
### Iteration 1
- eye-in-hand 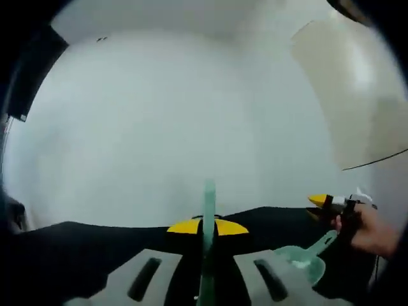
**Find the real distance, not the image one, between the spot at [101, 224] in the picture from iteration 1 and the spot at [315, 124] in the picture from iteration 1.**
I get 112.9 centimeters.

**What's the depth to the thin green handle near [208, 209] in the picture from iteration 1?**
Close to 8.9 centimeters.


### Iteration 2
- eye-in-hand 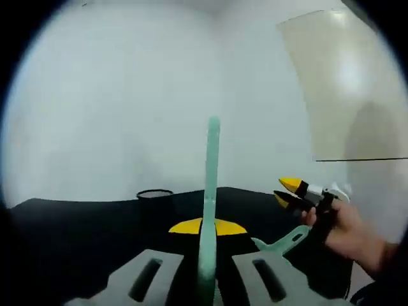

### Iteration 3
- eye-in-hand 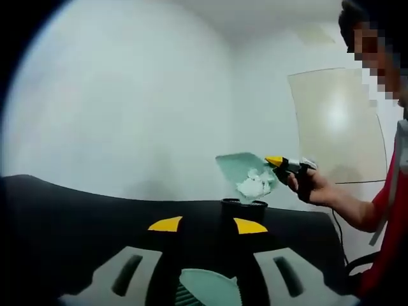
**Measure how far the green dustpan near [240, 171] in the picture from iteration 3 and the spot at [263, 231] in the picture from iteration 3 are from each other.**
Around 26.4 centimeters, point to point.


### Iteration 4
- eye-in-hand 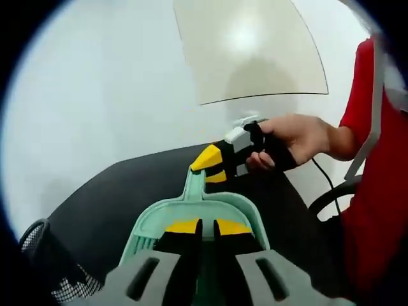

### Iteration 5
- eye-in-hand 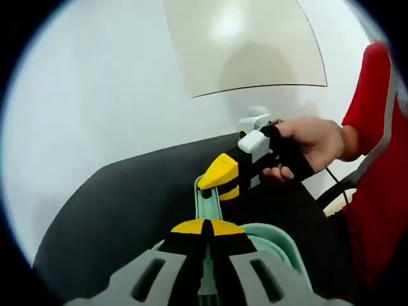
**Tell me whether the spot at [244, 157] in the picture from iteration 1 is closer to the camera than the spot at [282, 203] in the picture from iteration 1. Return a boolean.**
false

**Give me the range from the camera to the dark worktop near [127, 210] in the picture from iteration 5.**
The camera is 20.9 centimeters from the dark worktop near [127, 210] in the picture from iteration 5.

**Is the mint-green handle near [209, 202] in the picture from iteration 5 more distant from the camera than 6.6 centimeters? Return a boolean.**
true

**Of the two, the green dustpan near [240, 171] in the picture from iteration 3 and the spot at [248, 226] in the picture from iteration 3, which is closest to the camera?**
Closer: the spot at [248, 226] in the picture from iteration 3

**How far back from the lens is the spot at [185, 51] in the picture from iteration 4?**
Looks like 39.7 centimeters.

